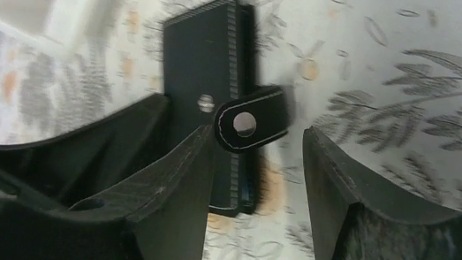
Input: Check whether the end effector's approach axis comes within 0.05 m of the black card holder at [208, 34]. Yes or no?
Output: yes
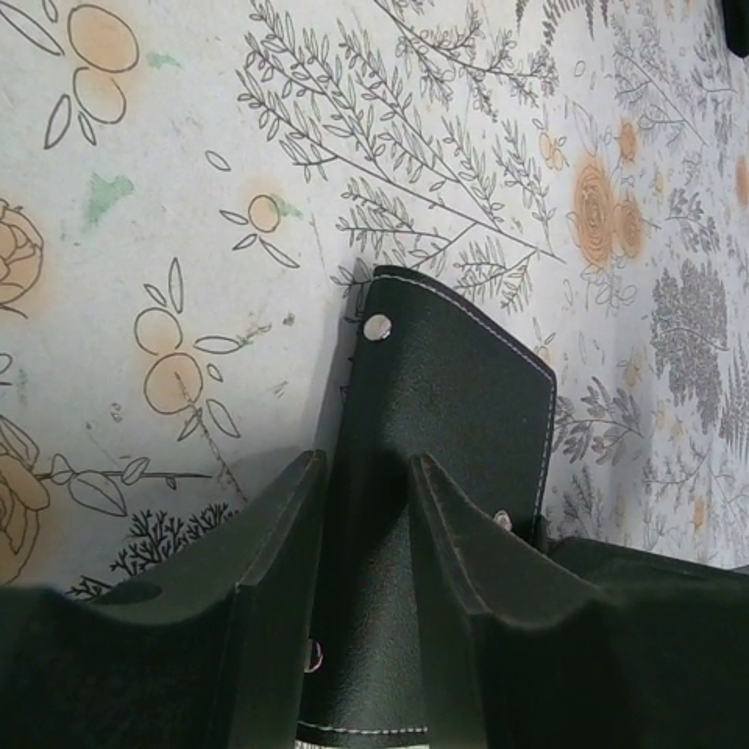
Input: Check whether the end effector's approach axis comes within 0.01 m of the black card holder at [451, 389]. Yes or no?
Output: no
